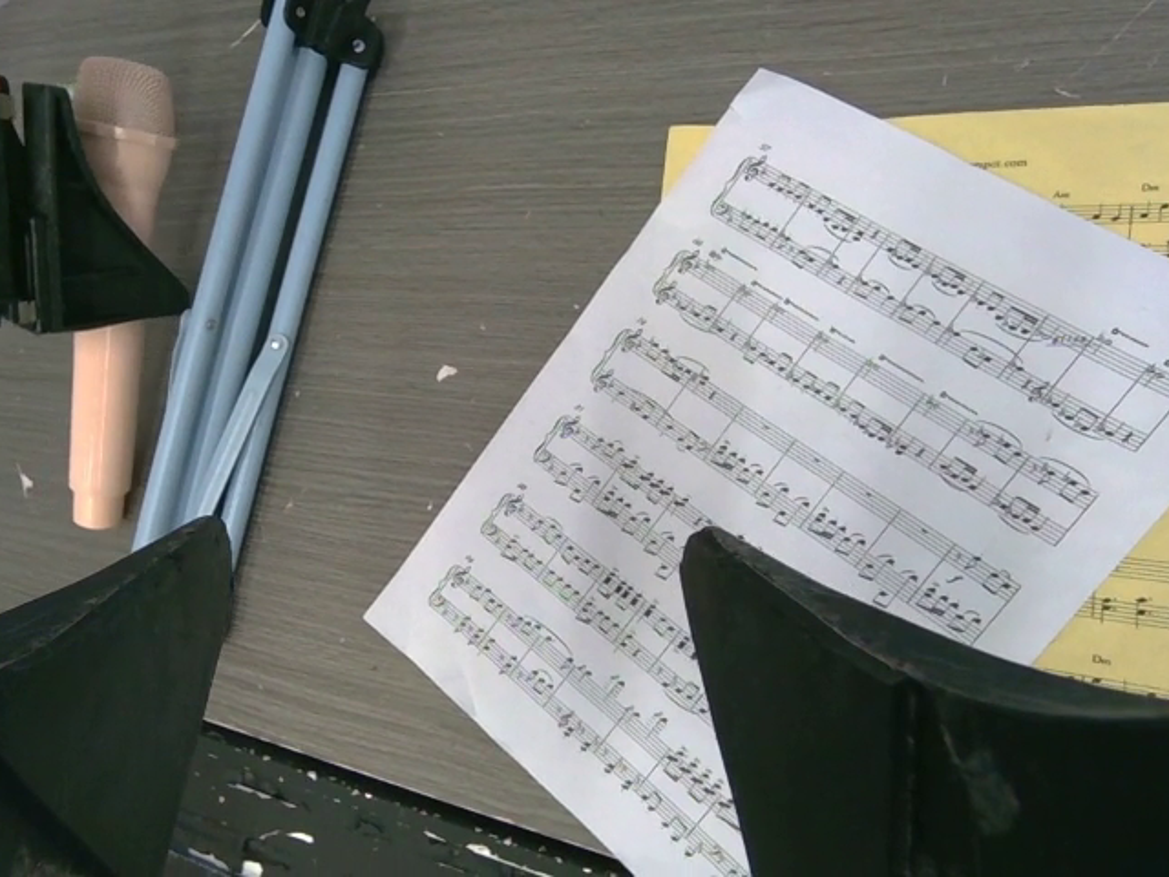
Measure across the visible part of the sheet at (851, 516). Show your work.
Real size ≈ 20.8 cm
Endpoints: (580, 321), (1040, 652)
Apparent size = √((1040 − 580)² + (652 − 321)²) = 567 px
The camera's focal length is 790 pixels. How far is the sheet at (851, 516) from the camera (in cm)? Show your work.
Depth = focal length × real size / apparent size = 790 × 20.8 / 567 = 29.0 cm
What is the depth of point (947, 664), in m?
0.081
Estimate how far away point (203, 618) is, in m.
0.134
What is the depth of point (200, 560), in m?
0.131
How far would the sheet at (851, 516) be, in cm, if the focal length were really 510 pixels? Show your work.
Depth = focal length × real size / apparent size = 510 × 20.8 / 567 = 18.7 cm
